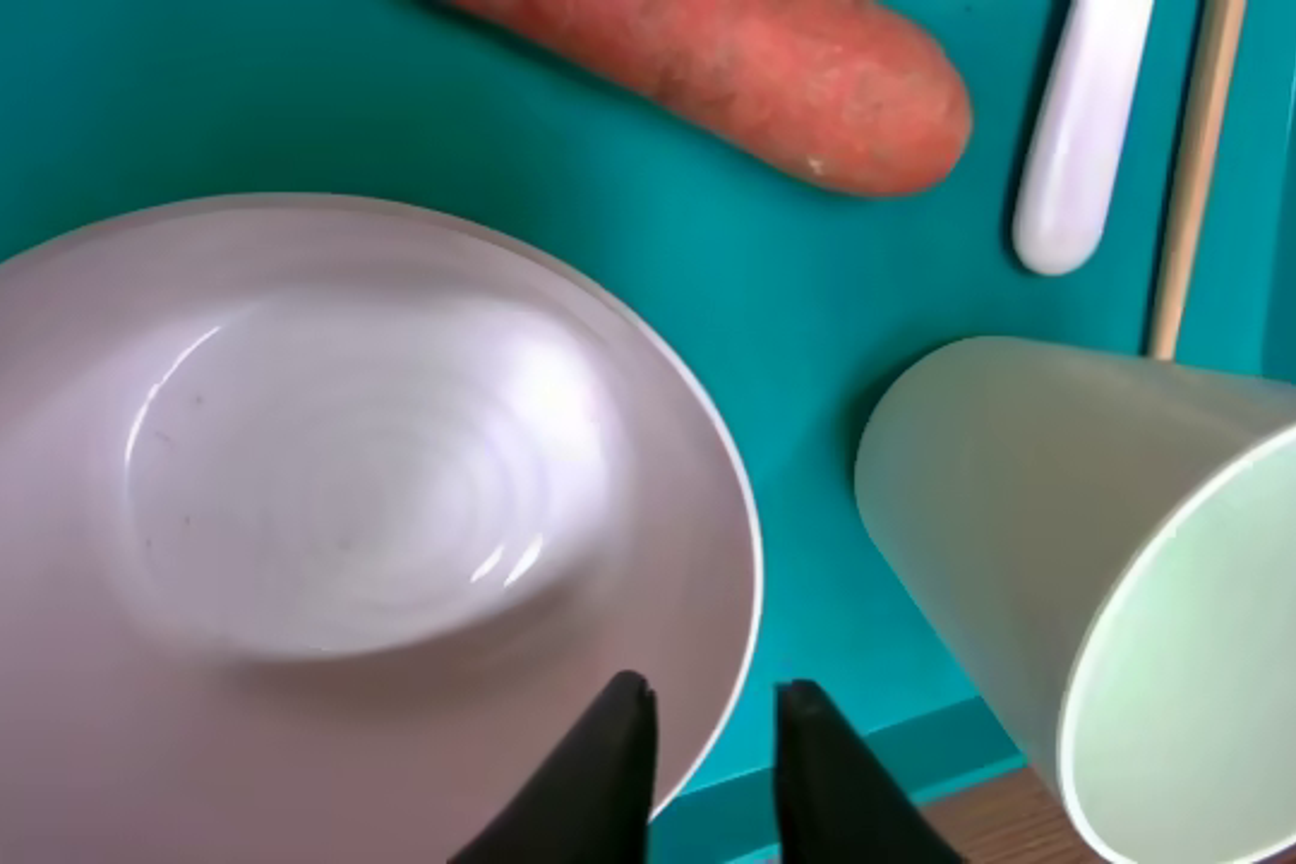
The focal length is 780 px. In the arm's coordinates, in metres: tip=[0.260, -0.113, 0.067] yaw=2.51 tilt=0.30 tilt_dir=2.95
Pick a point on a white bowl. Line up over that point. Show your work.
White bowl: at (334, 442)
Spot straight below the gripper: (627, 513)
Gap right in the picture ≈ -0.051 m
Gap up in the picture ≈ 0.016 m
Picture right, in the arm's axes = (cos(yaw), sin(yaw)) = (cos(2.51), sin(2.51)) = (-0.807, 0.590)
Picture up, in the arm's axes = (-sin(yaw), cos(yaw)) = (-0.590, -0.807)
Move = gap right × picture right + gap up × picture up = -0.051 × (-0.807, 0.590) + 0.016 × (-0.590, -0.807) = (0.032, -0.043) m
Target = tip + move = (0.260, -0.113) + (0.032, -0.043) = (0.292, -0.156) m
Length of the move = √(0.032² + (-0.043)²) = 0.054 m
Lined up already (within 0.02 m)? 0.054 ≥ 0.02, so no
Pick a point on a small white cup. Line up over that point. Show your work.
Small white cup: at (1124, 464)
Spot straight below the gripper: (627, 513)
Gap right in the picture ≈ 0.060 m
Gap up in the picture ≈ 0.025 m
Picture right, in the arm's axes = (cos(yaw), sin(yaw)) = (cos(2.51), sin(2.51)) = (-0.807, 0.590)
Picture up, in the arm's axes = (-sin(yaw), cos(yaw)) = (-0.590, -0.807)
Move = gap right × picture right + gap up × picture up = 0.060 × (-0.807, 0.590) + 0.025 × (-0.590, -0.807) = (-0.063, 0.015) m
Target = tip + move = (0.260, -0.113) + (-0.063, 0.015) = (0.197, -0.098) m
Length of the move = √((-0.063)² + 0.015²) = 0.065 m
Lined up already (within 0.02 m)? 0.065 ≥ 0.02, so no
